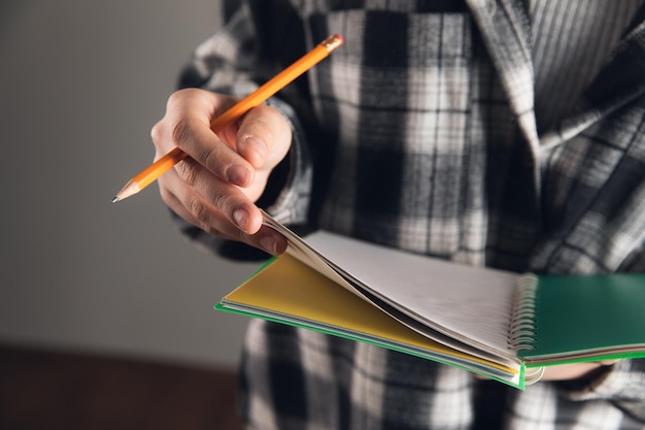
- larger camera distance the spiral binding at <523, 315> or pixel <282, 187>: pixel <282, 187>
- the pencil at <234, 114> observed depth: 553 mm
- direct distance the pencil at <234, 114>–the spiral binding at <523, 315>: 200 mm
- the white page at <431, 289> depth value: 548 mm
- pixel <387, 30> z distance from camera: 611 mm
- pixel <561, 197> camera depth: 616 mm
